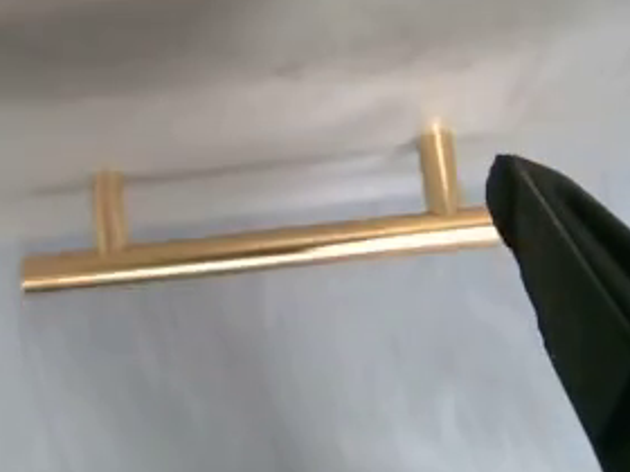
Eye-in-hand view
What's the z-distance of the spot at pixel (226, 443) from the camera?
Approximately 0.646 m

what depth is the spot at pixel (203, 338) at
Approximately 0.638 m

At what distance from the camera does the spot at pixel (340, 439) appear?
Approximately 0.624 m

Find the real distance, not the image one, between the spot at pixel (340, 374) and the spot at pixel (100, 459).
Approximately 0.234 m

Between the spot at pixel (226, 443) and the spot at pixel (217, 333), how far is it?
Approximately 0.097 m

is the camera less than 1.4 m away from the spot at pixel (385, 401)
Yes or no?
Yes

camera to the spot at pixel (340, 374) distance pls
Approximately 0.624 m

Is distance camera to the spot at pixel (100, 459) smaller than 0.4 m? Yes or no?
No

